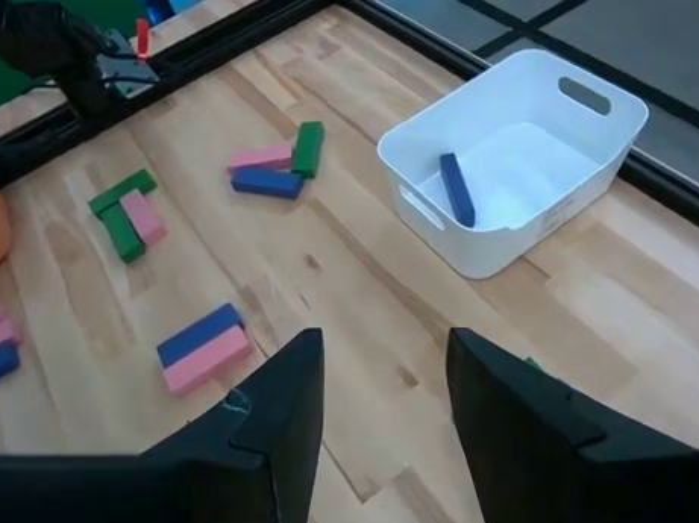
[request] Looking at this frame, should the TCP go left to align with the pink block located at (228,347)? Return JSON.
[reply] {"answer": true}
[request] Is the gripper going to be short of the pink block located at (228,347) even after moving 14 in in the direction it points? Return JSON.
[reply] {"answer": false}
